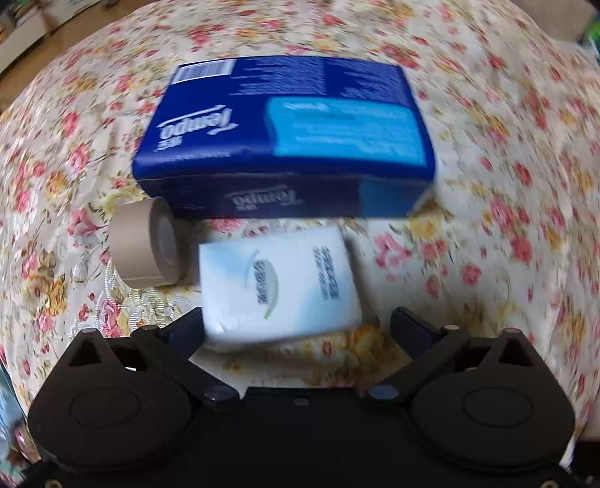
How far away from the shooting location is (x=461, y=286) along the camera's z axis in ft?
0.501

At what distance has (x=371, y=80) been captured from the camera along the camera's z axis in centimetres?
13.5

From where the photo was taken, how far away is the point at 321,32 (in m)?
0.241

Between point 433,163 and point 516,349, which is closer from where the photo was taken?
point 516,349

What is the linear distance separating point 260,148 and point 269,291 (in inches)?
2.47

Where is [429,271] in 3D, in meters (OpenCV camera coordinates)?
(0.076, 0.016, 0.156)

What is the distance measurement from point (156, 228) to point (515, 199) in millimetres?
256

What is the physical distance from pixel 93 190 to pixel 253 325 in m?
0.159

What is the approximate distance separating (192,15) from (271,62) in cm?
26.5

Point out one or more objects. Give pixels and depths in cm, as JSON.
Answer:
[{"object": "floral bedspread", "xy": [506, 188], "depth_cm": 18.5}, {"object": "blue Tempo tissue box", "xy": [289, 131], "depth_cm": 12.0}, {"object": "beige tape roll", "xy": [146, 244], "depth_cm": 11.2}, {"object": "white pocket tissue pack", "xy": [279, 289], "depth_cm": 12.1}]

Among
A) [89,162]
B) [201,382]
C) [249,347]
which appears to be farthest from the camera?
[89,162]

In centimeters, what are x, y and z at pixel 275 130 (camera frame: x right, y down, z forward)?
(-1.3, -5.2, 12.0)

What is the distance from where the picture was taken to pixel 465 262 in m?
0.158

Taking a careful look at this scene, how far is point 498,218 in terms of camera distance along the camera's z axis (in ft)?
0.565

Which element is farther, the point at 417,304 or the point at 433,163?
the point at 417,304

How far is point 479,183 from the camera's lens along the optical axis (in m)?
0.182

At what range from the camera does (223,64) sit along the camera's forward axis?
139 mm

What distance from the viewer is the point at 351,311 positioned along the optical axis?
12.4 cm
